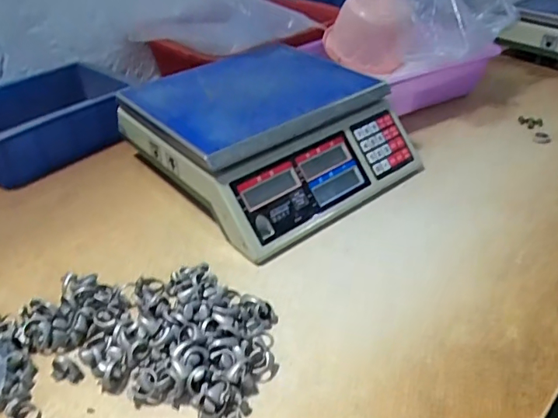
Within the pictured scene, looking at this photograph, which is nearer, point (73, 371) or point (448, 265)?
point (73, 371)

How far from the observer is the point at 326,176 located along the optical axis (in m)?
0.57

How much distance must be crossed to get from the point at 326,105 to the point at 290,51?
6.99 inches

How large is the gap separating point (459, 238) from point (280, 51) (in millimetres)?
382

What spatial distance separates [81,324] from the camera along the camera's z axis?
0.43 metres

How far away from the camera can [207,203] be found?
0.55 m

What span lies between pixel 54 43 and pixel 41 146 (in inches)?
8.48

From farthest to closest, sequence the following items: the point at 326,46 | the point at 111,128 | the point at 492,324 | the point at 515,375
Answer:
1. the point at 326,46
2. the point at 111,128
3. the point at 492,324
4. the point at 515,375

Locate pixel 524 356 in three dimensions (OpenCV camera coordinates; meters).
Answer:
(0.209, 0.125, 0.410)

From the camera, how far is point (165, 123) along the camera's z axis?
550mm

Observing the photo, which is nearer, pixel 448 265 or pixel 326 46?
pixel 448 265

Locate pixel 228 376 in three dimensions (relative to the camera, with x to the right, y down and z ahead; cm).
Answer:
(-4.1, 13.4, 38.7)

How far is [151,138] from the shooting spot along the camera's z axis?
23.16 inches

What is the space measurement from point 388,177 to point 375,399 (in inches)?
12.08

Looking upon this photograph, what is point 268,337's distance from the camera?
43.2cm

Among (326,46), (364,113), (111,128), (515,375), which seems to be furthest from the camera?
(326,46)

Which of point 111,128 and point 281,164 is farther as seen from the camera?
point 111,128

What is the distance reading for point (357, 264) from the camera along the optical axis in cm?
52.2

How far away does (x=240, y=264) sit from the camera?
511 millimetres

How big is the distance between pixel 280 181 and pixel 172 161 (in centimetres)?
13.1

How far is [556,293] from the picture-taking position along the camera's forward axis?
47.1cm

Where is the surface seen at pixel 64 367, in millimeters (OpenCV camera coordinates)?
(-179, 131, 401)

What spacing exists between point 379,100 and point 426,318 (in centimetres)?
30.0
